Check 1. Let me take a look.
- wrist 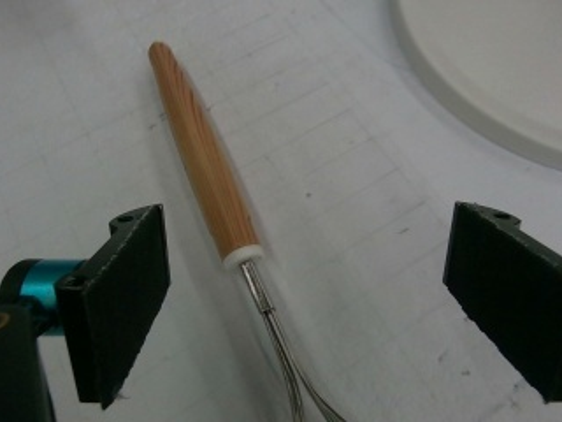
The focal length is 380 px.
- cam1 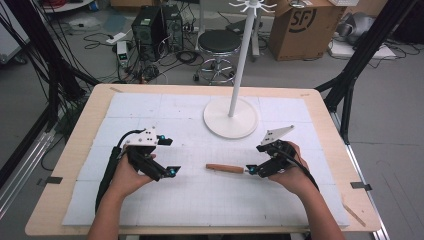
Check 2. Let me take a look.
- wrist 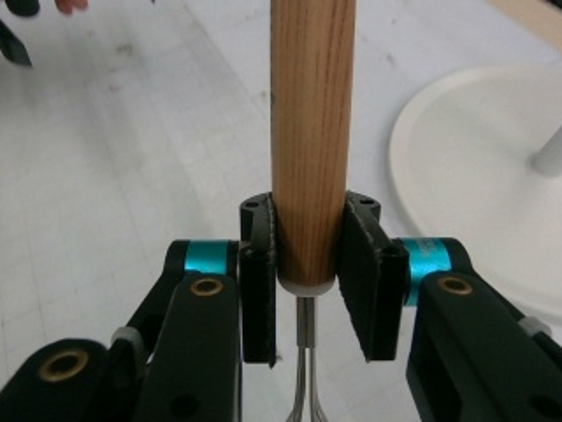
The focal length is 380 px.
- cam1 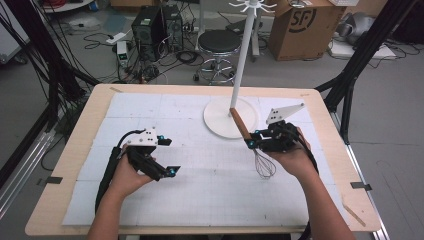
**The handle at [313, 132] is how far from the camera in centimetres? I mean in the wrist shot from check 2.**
8.1

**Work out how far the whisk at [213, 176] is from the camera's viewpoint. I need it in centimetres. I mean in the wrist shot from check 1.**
15.5

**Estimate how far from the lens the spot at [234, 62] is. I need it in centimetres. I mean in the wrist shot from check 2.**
34.9

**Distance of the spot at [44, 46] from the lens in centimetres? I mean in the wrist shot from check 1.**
21.1

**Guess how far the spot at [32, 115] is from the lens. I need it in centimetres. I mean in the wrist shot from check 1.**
19.3

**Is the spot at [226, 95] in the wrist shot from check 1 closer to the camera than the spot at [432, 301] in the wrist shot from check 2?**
no

